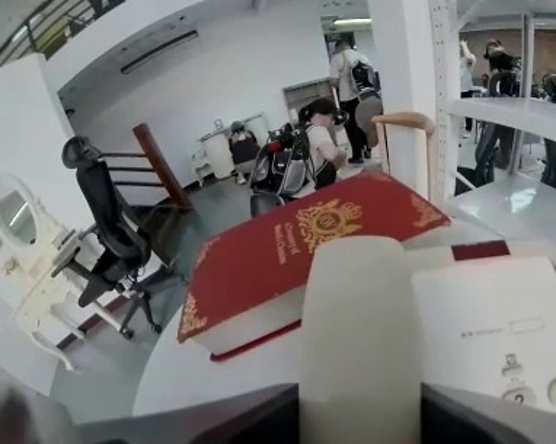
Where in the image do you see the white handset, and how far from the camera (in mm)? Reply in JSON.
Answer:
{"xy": [360, 341], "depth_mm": 72}

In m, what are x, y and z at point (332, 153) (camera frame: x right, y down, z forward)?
(0.307, -0.421, 1.310)

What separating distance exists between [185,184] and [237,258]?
4414 mm

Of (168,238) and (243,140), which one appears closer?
(168,238)

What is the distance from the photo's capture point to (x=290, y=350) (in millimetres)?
176

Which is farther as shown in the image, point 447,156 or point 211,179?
point 211,179

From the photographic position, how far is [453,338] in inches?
2.88

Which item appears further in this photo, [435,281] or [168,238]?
[168,238]

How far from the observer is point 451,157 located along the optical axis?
725 millimetres

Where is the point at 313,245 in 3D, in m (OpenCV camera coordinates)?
(0.033, 0.022, 0.208)

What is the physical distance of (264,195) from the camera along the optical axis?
4.303 ft

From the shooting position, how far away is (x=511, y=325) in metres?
0.06

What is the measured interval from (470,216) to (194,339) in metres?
0.94

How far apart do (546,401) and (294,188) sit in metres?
1.24

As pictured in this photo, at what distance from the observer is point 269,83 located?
3.81 meters

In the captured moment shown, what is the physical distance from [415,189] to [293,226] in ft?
2.62

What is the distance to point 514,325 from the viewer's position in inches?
2.26

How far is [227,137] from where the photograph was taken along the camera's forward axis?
12.522ft
